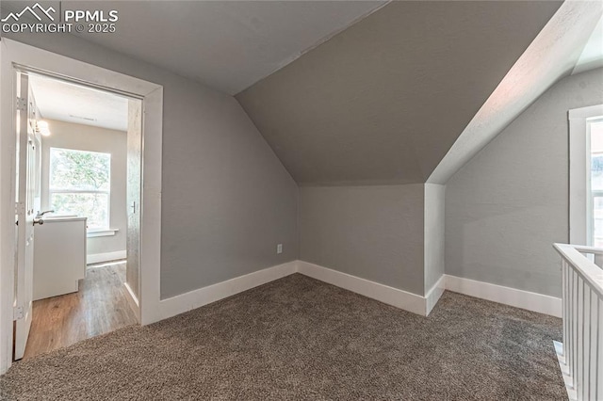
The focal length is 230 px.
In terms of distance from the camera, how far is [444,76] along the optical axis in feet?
4.84

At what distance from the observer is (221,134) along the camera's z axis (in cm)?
246

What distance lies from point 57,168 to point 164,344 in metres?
3.68

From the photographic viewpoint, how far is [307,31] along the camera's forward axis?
5.00 ft

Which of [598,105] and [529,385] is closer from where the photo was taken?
[529,385]

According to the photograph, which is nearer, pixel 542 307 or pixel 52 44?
pixel 52 44

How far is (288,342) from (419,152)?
6.14ft

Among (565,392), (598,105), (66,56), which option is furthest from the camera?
(598,105)

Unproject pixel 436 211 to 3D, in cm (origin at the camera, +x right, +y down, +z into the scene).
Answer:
(146, 12, 250)

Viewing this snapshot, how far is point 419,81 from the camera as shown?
1555 mm

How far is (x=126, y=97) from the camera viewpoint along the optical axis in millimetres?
1941

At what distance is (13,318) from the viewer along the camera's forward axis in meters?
1.53

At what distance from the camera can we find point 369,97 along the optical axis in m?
1.81

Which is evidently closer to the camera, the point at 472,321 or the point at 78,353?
the point at 78,353

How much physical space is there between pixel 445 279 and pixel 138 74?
3738 mm

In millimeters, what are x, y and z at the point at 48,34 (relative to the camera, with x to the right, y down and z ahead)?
(-1678, -1103, 1533)

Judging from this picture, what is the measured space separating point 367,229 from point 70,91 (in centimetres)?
362

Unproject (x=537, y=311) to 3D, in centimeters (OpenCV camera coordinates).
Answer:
(230, 108, 225)

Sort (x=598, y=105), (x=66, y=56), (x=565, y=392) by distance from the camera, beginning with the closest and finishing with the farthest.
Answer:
(x=565, y=392) < (x=66, y=56) < (x=598, y=105)

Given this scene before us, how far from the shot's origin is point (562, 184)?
7.14 ft

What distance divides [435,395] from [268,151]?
268 cm

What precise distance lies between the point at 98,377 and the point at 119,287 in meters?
1.76

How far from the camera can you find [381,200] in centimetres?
251
